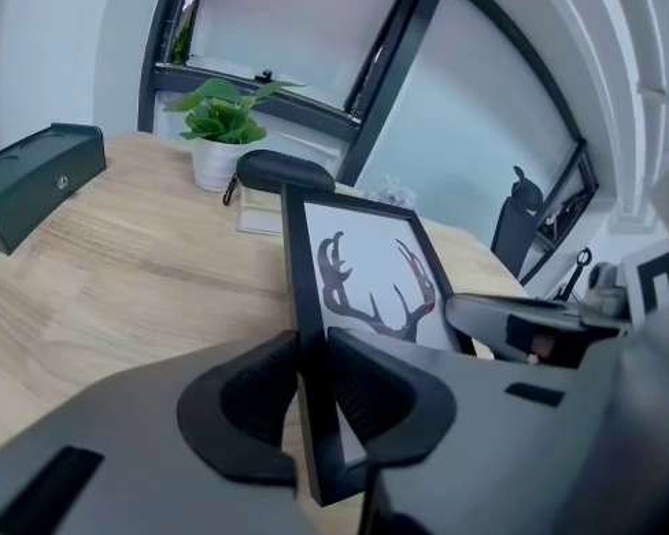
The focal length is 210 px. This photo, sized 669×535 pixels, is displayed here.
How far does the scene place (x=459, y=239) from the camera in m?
0.711

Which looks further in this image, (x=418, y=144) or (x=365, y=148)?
(x=418, y=144)

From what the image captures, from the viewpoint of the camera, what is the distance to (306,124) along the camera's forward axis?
66.5 cm

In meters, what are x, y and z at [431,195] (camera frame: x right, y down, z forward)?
(0.561, -0.395, 1.090)

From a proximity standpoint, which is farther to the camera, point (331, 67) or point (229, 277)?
point (331, 67)

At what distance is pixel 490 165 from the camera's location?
1000mm

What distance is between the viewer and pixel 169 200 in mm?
247

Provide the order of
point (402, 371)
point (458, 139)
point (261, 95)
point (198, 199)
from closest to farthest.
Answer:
point (402, 371) < point (261, 95) < point (198, 199) < point (458, 139)

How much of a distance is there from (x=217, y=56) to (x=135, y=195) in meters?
0.836

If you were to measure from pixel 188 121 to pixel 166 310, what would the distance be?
0.939ft

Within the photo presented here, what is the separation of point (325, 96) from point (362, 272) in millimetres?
961

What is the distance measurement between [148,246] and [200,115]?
0.205 metres

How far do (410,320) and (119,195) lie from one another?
406 millimetres

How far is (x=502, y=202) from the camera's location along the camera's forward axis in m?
1.216

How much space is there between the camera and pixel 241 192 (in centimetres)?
26.1

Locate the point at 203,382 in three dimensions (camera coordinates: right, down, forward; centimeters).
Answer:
(-4.2, 4.0, 5.9)

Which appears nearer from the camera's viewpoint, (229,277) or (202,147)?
(229,277)

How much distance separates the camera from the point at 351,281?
0.146 metres

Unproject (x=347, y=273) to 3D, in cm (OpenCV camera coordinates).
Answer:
(0.9, 0.4, 14.7)

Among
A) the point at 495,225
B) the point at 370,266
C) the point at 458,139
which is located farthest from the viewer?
the point at 495,225

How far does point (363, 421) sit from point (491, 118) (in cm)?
137.9

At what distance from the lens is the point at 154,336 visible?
140 mm

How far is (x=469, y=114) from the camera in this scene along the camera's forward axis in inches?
30.57
